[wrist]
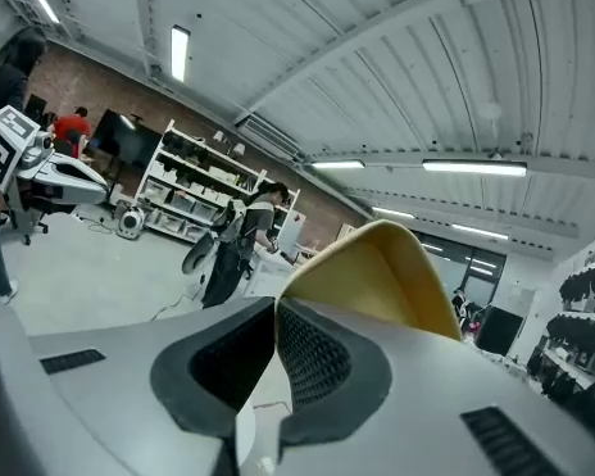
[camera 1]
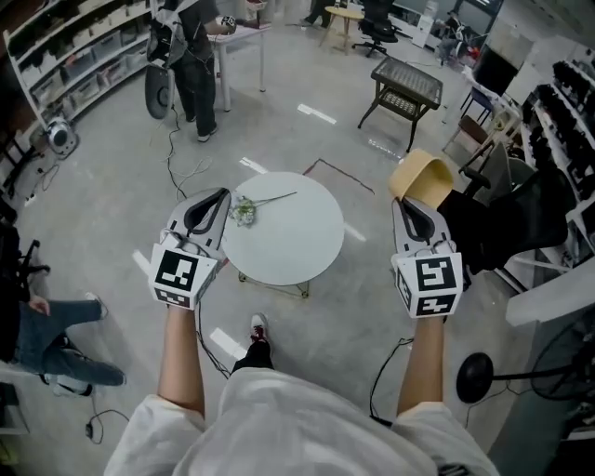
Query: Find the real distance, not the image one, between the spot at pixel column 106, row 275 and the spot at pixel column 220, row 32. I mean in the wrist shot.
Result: 326 centimeters
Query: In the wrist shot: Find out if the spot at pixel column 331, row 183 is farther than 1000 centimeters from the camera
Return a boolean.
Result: false
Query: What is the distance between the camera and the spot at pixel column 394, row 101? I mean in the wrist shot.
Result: 186 centimeters
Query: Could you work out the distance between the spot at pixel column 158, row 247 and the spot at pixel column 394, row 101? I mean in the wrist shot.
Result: 423 centimeters
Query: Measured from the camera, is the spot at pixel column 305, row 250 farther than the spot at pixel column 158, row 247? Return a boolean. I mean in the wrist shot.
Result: true
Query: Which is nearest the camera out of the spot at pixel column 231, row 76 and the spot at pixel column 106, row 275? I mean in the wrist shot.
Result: the spot at pixel column 106, row 275
